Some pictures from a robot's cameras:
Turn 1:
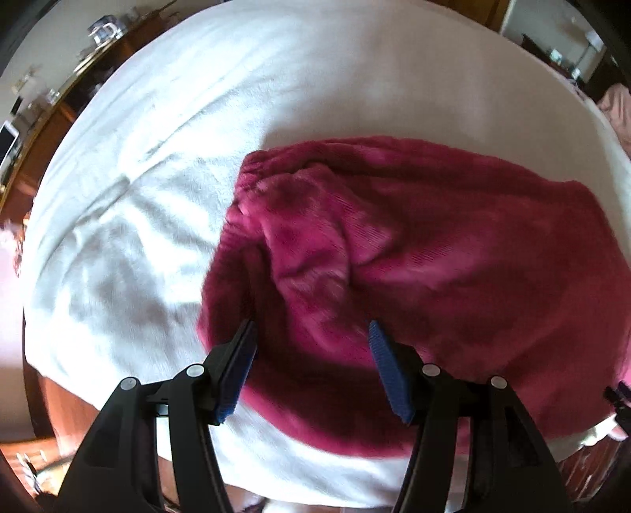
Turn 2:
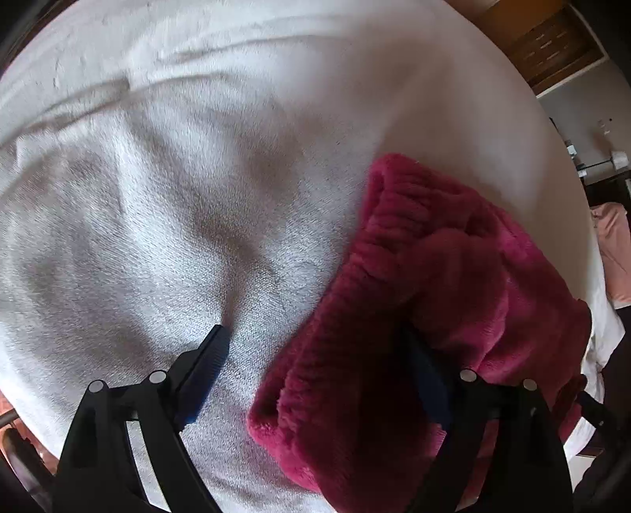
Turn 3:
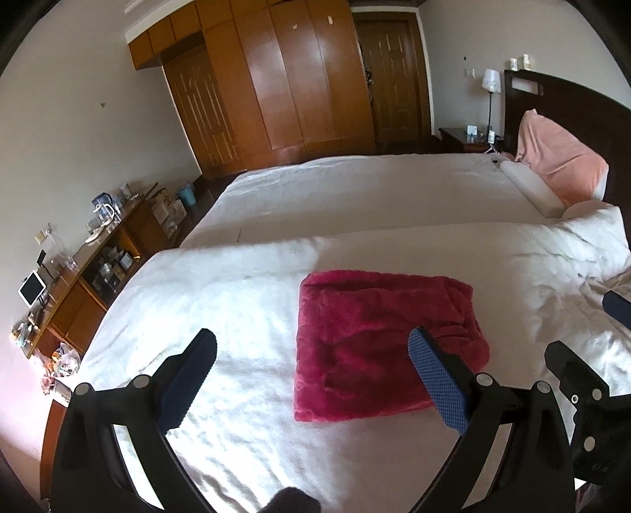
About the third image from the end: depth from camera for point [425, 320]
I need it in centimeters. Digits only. 15.4
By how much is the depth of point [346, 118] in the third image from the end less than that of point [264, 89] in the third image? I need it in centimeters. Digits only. 244.5
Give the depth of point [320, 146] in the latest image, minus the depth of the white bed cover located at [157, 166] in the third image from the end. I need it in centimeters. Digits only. 294.5
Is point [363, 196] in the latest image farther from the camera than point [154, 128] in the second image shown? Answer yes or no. yes
